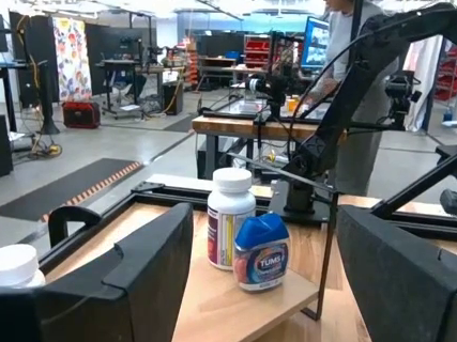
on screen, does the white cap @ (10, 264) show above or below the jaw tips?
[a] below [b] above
a

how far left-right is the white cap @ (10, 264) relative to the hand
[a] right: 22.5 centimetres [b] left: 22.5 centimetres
b

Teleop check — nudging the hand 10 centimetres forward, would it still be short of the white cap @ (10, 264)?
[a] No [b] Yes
b

